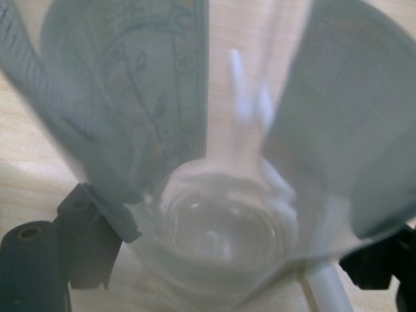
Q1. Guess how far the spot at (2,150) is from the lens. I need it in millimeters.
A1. 160 millimeters

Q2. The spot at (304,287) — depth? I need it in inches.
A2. 4.1 inches

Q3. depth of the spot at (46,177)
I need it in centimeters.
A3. 15.1 centimeters

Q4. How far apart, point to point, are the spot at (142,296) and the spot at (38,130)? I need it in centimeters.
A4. 12.0 centimeters

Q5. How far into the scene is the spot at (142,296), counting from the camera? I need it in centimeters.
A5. 11.4 centimeters

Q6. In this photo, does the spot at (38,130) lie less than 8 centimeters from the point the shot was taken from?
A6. Nope

